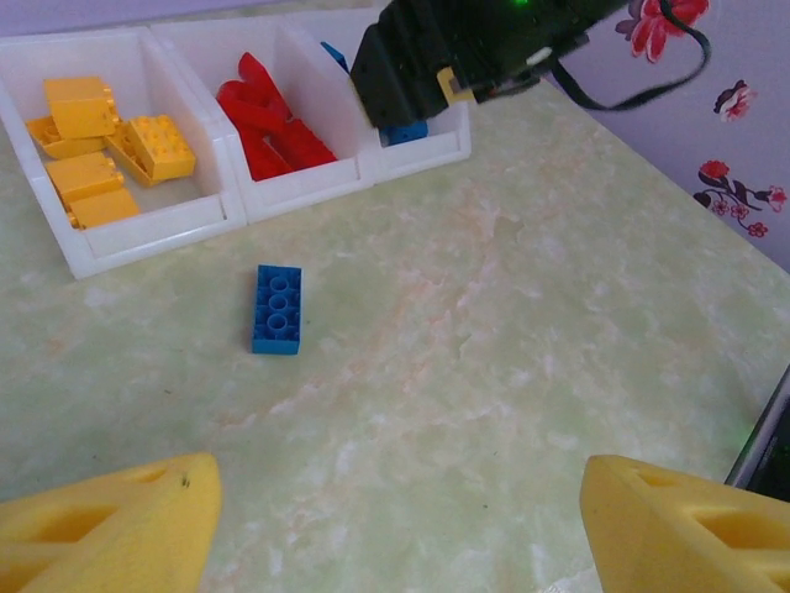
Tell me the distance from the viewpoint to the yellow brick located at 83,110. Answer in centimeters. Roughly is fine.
Maybe 36 cm.

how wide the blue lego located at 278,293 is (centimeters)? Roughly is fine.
I'd say 3 cm.

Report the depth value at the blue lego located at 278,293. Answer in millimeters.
Roughly 351 mm.

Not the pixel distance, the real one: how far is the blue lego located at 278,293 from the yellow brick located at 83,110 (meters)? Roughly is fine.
Roughly 0.20 m in a straight line.

